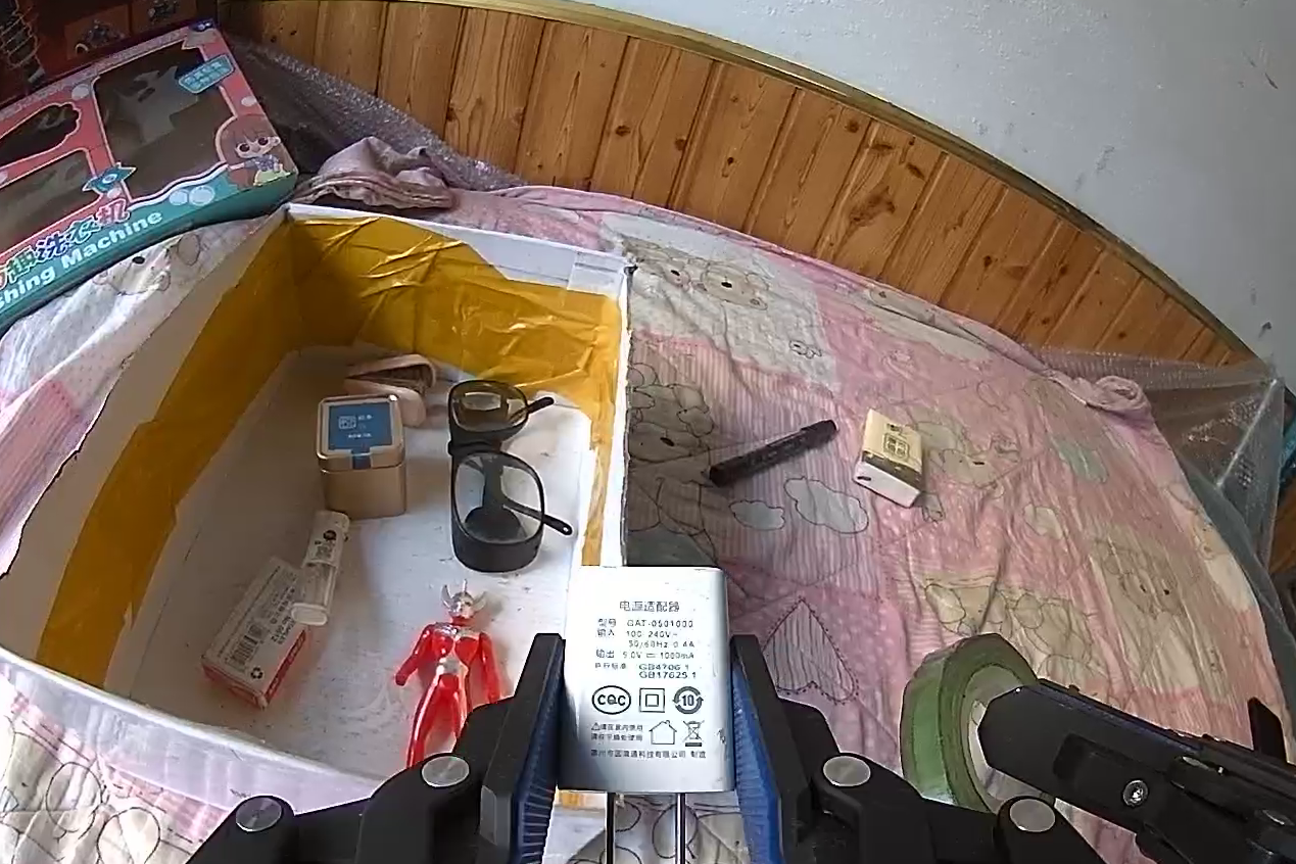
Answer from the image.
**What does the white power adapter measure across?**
29 mm.

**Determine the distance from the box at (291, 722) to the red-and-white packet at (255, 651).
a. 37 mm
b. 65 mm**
a

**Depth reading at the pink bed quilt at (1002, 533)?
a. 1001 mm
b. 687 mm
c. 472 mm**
c

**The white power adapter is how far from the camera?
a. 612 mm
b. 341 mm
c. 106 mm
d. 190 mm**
c

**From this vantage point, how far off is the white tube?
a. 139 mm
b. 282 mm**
b

